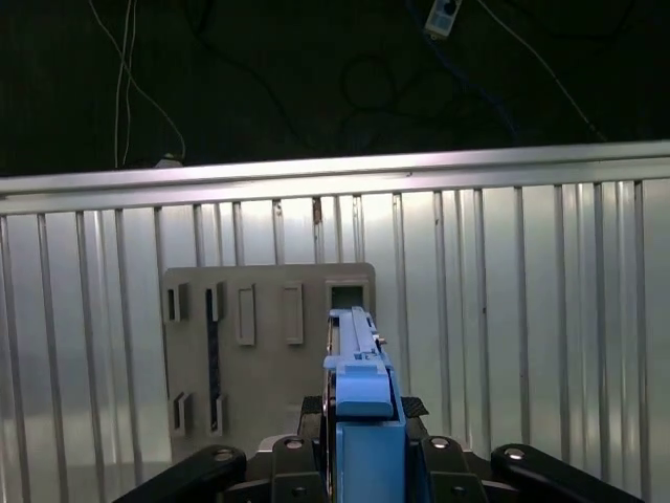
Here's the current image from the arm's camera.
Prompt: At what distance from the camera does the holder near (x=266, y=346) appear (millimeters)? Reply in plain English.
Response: The distance from the camera to the holder near (x=266, y=346) is 409 mm.

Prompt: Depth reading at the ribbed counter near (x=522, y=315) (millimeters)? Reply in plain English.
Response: As far as I can tell, the ribbed counter near (x=522, y=315) is 414 mm from the camera.

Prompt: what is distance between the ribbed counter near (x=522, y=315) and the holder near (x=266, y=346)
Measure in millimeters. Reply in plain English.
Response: The actual distance between the ribbed counter near (x=522, y=315) and the holder near (x=266, y=346) is close to 257 mm.

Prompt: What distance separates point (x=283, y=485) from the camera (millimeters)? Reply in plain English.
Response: Measured from the camera, point (x=283, y=485) is 89 mm away.

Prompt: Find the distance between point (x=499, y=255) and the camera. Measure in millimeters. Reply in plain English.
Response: Measured from the camera, point (x=499, y=255) is 412 mm away.

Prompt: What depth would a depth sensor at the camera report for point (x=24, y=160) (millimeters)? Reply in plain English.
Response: Point (x=24, y=160) lies at roughly 1255 mm from the camera.

